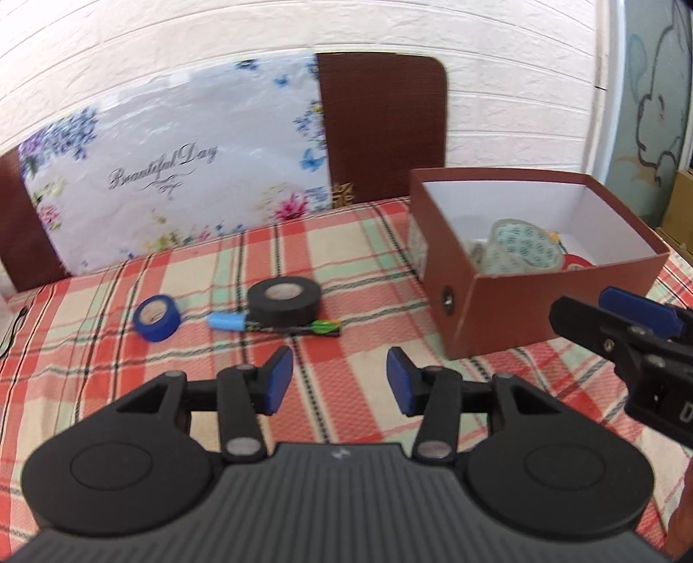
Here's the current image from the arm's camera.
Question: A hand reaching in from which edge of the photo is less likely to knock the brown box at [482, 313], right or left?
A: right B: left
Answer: B

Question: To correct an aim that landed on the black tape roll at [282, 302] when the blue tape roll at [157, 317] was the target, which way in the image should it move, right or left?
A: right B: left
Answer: B

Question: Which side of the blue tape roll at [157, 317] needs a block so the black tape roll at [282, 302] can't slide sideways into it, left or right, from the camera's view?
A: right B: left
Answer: A

